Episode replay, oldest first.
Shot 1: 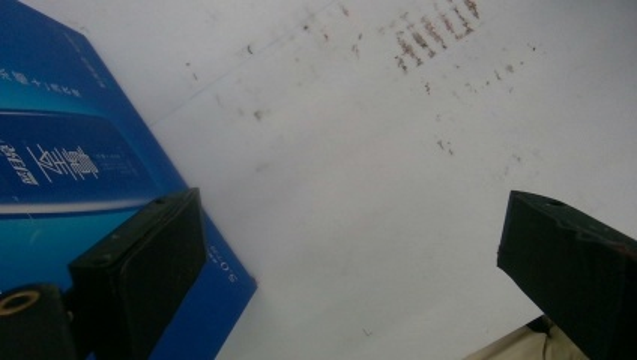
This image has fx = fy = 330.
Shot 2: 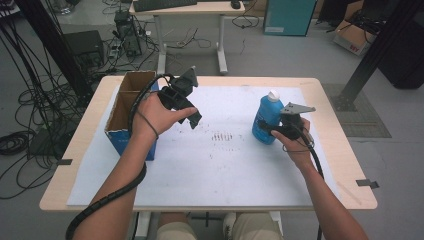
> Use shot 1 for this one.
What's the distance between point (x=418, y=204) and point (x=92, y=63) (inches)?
10.5
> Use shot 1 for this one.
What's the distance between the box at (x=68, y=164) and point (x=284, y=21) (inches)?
6.9
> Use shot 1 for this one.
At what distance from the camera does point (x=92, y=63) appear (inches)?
9.3
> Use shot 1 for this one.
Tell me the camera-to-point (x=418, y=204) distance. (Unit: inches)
10.1
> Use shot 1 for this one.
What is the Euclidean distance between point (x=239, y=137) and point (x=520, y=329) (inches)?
10.8
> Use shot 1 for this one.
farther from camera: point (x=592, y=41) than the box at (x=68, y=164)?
Yes
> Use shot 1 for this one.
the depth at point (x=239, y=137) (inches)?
10.1
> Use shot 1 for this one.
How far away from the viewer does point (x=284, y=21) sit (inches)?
9.8
